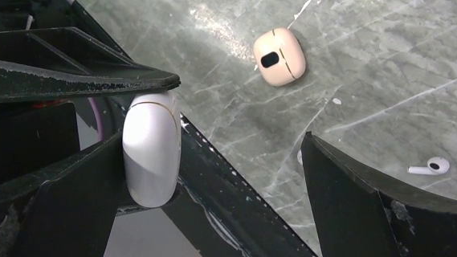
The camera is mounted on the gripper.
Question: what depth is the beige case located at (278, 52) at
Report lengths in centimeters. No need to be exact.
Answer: 30 cm

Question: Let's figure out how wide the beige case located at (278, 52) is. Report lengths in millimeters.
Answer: 43 mm

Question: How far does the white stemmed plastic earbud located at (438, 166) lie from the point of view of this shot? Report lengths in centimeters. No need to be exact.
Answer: 26 cm

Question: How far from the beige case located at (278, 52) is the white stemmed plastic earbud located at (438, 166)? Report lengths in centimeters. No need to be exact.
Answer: 17 cm

